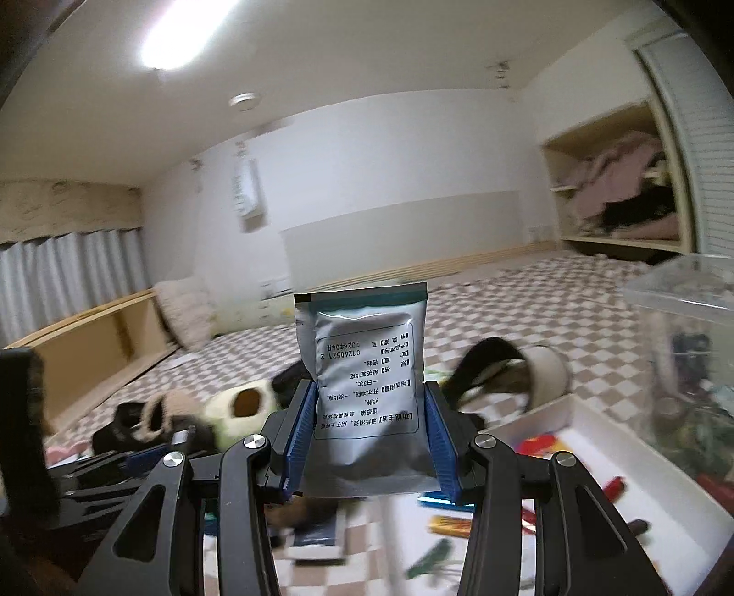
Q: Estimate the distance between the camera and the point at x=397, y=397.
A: 4.3 inches
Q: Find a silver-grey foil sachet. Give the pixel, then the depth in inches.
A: x=365, y=390, 4.3 inches
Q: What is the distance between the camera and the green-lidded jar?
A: Can't see any green-lidded jar
